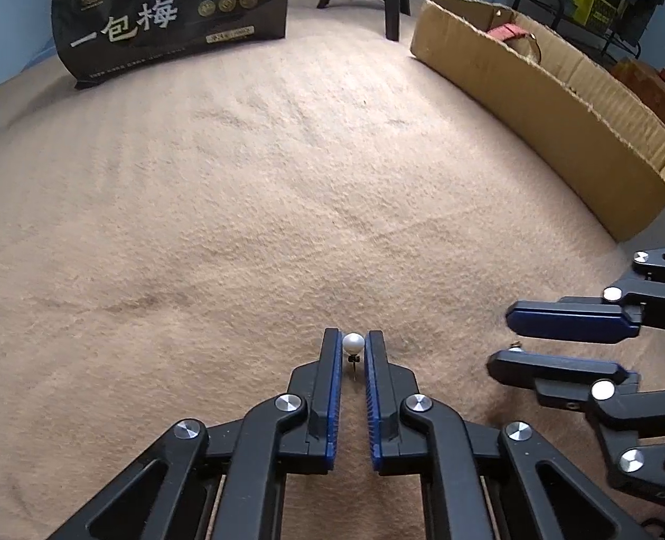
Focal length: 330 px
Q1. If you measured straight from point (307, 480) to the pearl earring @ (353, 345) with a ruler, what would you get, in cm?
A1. approx. 5.8 centimeters

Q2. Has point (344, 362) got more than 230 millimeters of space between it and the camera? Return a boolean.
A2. false

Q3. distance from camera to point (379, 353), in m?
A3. approx. 0.106 meters

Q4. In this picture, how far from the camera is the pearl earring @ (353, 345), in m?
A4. approx. 0.124 meters

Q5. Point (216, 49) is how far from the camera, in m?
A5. approx. 0.243 meters

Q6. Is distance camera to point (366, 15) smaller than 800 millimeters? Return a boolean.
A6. true

